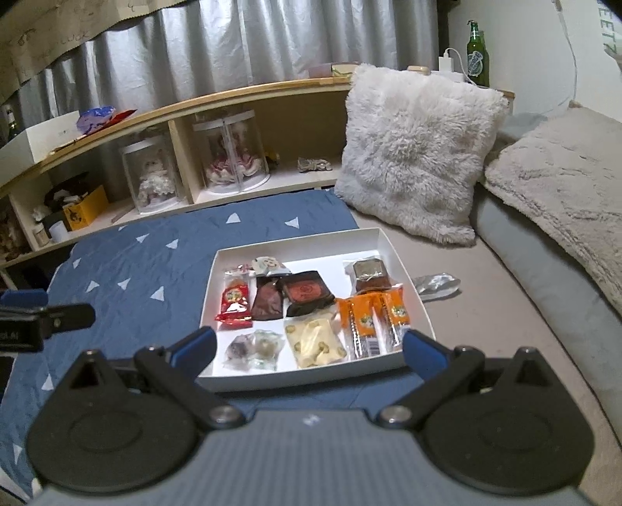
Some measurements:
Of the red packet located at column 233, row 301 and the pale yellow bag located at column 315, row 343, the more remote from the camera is the red packet.
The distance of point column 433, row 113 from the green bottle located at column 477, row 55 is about 586 millimetres.
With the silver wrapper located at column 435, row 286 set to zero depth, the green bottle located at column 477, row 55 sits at 196 millimetres.
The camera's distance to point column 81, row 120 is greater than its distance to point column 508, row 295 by 105 millimetres.
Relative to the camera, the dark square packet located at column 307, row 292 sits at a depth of 454 millimetres.
